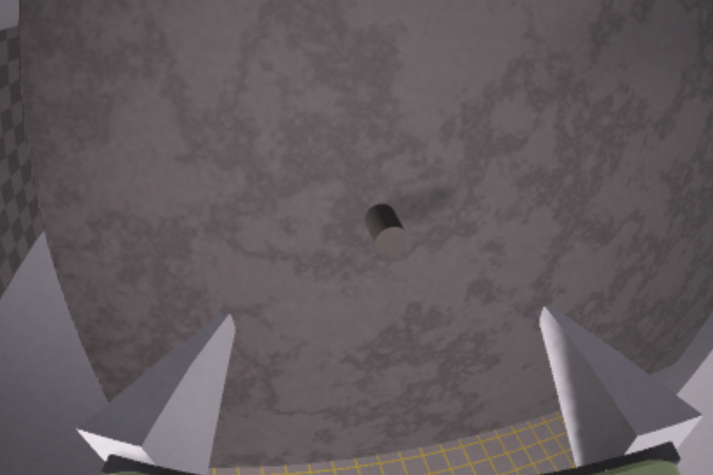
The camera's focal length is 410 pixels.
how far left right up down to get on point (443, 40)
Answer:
Translate 1.2in right and 2.7in up.
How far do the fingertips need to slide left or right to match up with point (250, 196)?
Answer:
I'd say 2.9in left.
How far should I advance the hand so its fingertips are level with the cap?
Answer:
I'd say 3.9in.
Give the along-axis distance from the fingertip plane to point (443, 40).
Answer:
Estimated 5.0in.
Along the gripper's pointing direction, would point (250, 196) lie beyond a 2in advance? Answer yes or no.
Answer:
Yes
